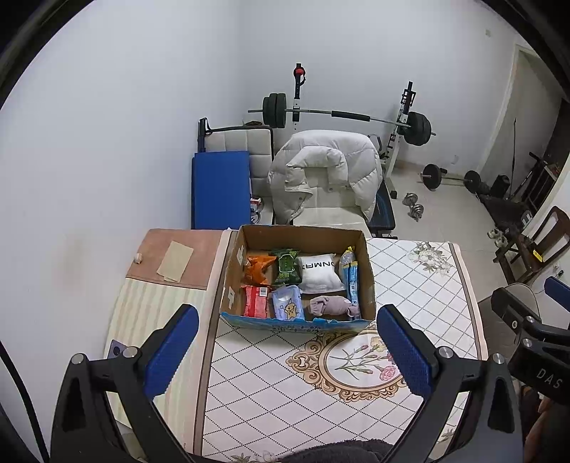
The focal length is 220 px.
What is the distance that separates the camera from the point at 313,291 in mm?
540

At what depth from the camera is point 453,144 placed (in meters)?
1.835

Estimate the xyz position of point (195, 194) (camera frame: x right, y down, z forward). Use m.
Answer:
(-0.462, -0.239, 1.019)

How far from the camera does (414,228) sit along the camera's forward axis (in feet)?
5.426

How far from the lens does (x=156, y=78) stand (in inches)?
20.95

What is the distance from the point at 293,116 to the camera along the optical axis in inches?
65.87

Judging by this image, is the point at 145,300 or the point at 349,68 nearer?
the point at 145,300

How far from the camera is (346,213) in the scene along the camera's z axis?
3.834 feet

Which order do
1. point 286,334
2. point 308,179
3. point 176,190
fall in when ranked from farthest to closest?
point 308,179
point 176,190
point 286,334

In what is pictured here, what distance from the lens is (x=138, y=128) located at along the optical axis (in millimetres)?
538

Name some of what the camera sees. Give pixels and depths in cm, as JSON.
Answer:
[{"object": "barbell rack", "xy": [342, 115], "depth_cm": 157.4}, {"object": "blue tube pack", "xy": [351, 280], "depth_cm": 52.3}, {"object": "blue mat", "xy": [218, 189], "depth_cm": 103.1}, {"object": "orange packet", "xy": [258, 269], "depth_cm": 54.8}, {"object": "open cardboard box", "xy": [369, 278], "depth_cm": 49.3}, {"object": "white puffer jacket", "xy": [358, 155], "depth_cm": 96.7}]

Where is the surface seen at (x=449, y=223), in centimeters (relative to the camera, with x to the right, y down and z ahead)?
(160.2, -18.1, 171.1)

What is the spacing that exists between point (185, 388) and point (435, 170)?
102.69 inches

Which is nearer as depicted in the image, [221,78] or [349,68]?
[221,78]

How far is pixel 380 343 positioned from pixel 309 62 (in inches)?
81.82

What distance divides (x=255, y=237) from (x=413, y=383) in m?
0.564

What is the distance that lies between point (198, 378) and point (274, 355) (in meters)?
0.201

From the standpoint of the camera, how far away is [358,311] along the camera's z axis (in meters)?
0.489
